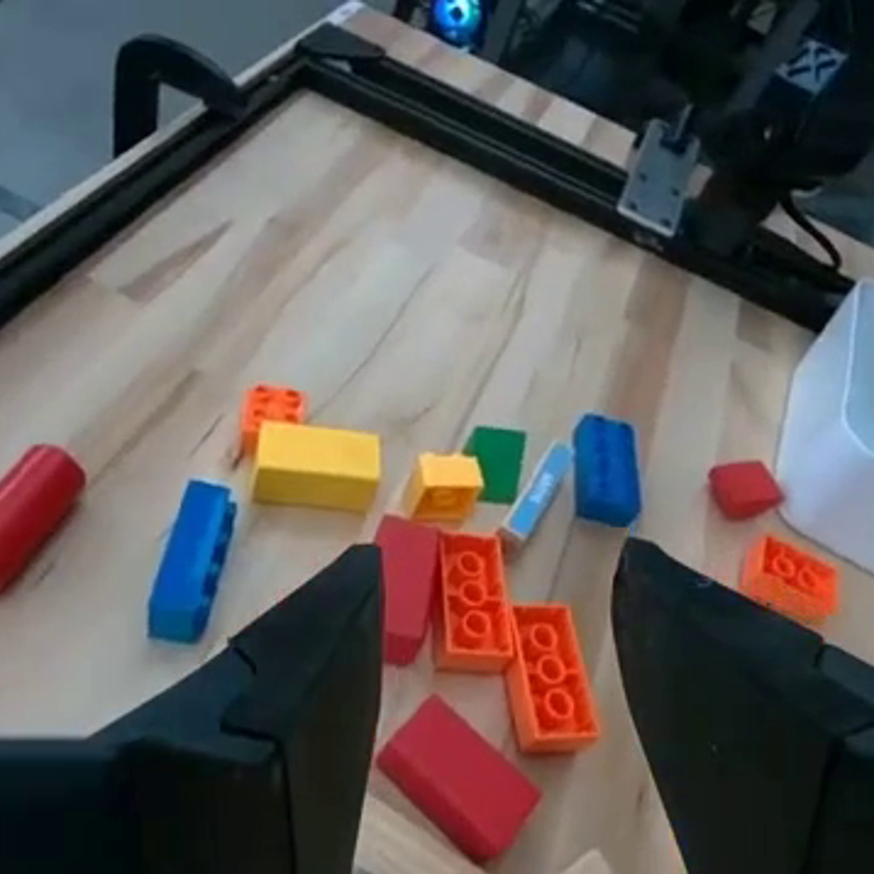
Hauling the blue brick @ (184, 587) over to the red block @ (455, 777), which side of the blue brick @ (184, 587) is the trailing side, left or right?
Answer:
left
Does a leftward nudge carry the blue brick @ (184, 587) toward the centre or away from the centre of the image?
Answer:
away from the centre
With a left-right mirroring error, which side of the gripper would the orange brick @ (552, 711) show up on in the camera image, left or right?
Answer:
left
